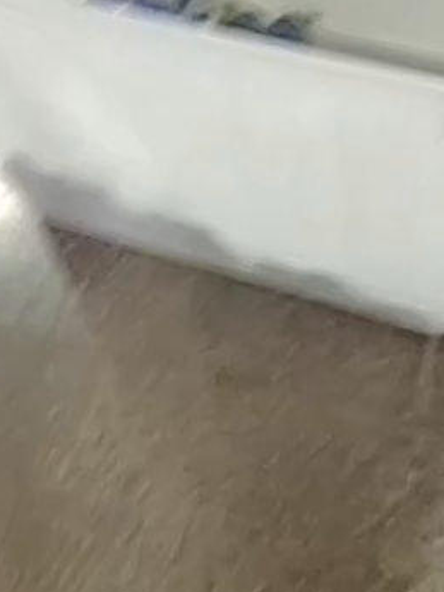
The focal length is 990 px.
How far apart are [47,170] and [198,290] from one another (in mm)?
324

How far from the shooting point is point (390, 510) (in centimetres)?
146.7

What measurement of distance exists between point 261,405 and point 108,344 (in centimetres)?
28.9

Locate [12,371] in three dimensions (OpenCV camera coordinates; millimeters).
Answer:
(-349, 126, 1687)

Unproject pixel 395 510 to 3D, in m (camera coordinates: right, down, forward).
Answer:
(0.258, 0.319, 1.465)

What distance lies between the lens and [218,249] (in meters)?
1.584

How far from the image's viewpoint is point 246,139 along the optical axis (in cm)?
139.9

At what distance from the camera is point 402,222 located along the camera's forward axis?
1312 millimetres

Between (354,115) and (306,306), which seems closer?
(354,115)

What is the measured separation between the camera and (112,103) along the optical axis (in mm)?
1484

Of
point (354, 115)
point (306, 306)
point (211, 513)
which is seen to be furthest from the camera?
point (306, 306)

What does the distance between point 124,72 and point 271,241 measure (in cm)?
32.5

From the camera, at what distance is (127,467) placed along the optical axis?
154.8 centimetres

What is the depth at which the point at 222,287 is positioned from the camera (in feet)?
5.628

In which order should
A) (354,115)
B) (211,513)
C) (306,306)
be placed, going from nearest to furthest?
(354,115) → (211,513) → (306,306)

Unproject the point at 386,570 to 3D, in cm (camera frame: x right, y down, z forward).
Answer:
(23.8, 39.5, 142.1)

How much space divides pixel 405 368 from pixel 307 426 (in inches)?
7.35

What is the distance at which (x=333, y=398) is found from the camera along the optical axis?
1568 millimetres

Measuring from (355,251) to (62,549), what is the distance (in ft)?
2.059

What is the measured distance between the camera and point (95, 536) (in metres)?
1.510

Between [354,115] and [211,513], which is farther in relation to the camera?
[211,513]

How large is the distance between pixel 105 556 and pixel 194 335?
0.387 meters
